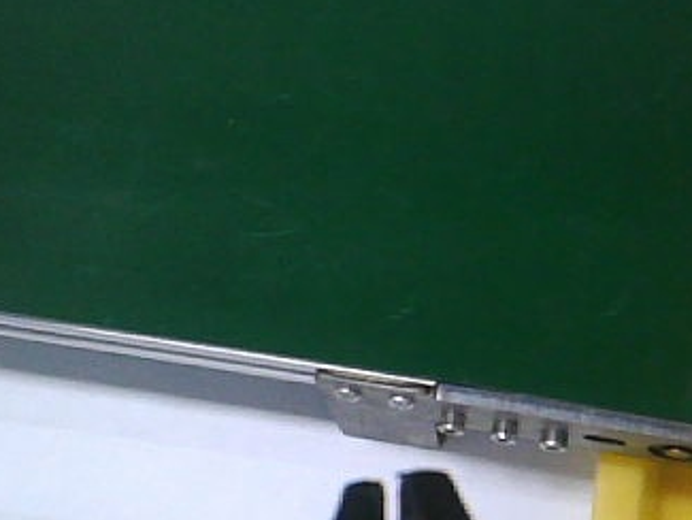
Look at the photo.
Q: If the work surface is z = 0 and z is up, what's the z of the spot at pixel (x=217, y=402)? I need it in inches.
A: 0.0
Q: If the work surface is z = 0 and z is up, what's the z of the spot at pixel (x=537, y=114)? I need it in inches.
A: 2.7
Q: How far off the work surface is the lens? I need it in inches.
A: 13.8
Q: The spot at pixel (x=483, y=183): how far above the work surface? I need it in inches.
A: 2.7
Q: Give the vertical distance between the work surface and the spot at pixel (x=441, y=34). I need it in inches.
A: 2.7
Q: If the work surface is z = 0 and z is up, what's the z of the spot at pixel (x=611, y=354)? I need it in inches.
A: 2.7
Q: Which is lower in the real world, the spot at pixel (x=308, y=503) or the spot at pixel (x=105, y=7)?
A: spot at pixel (x=308, y=503)
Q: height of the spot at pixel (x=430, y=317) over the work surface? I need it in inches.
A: 2.7
